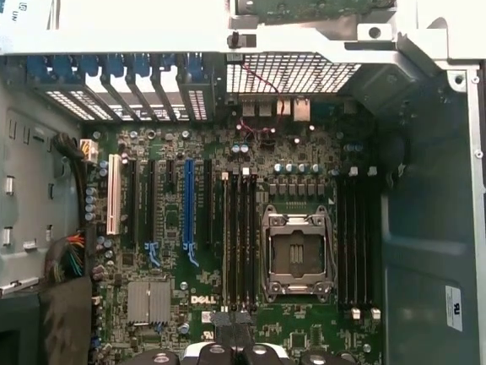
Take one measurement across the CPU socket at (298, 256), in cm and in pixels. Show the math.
Real size ≈ 8.5 cm
Edges: (298, 294), (299, 213)
Apparent size = √((299 - 298)² + (294 - 213)²) = 81 px
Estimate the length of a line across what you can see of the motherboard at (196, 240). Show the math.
Real size ≈ 30.3 cm
Edges: (96, 243), (378, 235)
Apparent size = √((378 - 96)² + (243 - 235)²) = 282 px
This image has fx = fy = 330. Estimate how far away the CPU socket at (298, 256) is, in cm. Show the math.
Distance = focal length × real size / apparent size = 330 × 8.5 / 81 = 34.6 cm
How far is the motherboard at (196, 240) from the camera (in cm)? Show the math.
Distance = focal length × real size / apparent size = 330 × 30.3 / 282 = 35.5 cm
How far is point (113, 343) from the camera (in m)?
0.355
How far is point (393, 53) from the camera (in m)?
0.234
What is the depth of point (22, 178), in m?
0.264
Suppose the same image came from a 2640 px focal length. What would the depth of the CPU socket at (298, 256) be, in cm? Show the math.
Distance = focal length × real size / apparent size = 2640 × 8.5 / 81 = 277.0 cm
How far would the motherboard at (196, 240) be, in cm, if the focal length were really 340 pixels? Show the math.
Distance = focal length × real size / apparent size = 340 × 30.3 / 282 = 36.5 cm
